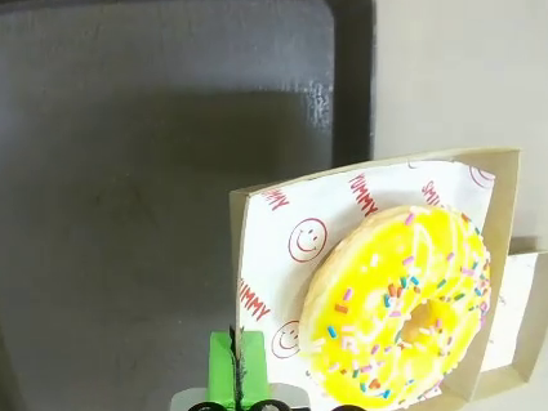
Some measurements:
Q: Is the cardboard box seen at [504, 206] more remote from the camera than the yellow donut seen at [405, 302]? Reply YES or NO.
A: YES
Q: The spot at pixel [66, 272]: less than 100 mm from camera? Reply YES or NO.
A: NO
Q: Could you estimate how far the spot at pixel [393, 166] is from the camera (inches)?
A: 6.7 in
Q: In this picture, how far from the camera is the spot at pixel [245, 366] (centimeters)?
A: 12.2 cm
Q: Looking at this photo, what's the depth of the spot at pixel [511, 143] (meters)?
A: 0.346 m
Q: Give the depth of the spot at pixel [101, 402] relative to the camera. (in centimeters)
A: 33.1 cm
